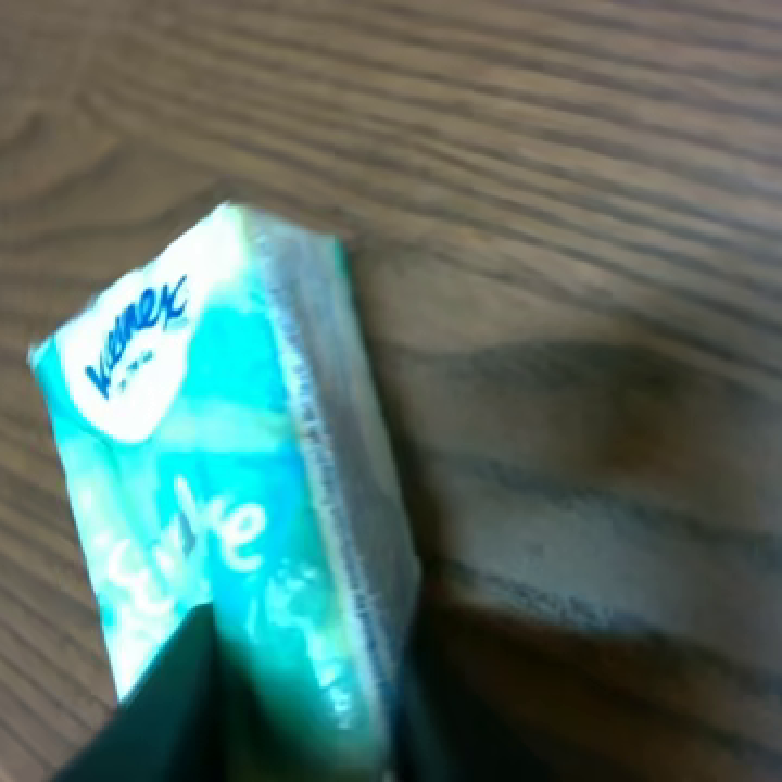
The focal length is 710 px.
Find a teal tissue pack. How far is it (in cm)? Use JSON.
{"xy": [235, 498], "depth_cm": 8.2}
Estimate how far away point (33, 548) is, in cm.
14.1
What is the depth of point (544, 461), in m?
0.101
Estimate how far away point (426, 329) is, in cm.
11.2
